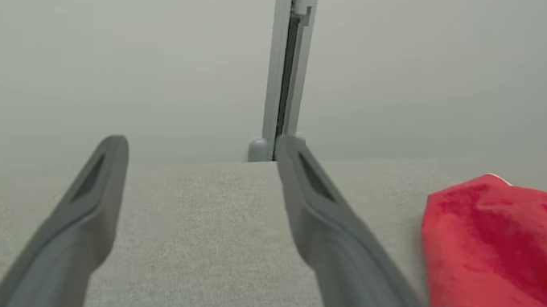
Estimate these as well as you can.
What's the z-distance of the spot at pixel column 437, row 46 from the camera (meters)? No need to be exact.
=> Around 0.83 meters
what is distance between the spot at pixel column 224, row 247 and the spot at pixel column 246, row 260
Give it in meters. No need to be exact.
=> Around 0.02 meters
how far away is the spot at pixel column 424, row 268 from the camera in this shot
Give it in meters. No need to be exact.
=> Around 0.33 meters
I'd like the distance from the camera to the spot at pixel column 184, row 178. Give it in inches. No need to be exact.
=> Around 17 inches
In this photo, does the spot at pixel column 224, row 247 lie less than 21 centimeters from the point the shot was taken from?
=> No
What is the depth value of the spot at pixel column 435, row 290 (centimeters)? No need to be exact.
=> Around 28 centimeters
